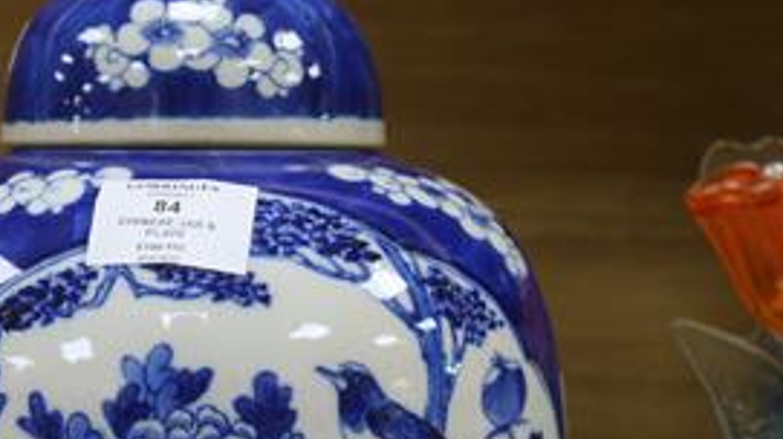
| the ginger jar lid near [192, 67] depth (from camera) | 0.785 meters |
